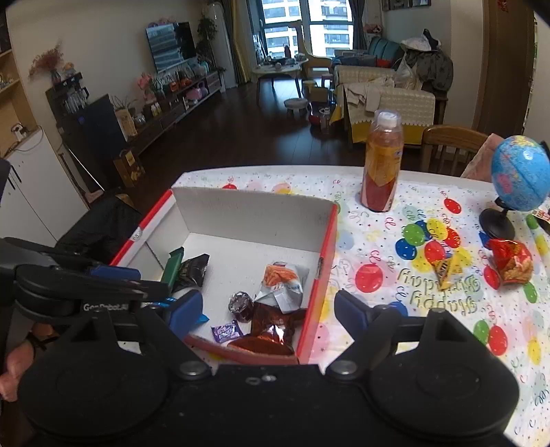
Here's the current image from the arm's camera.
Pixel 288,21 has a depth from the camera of 3.39 metres.
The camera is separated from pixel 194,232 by 0.47 metres.
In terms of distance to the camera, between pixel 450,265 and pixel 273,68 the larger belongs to pixel 273,68.
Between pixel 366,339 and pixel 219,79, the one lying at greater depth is pixel 219,79.
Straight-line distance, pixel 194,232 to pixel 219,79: 4.17 metres.
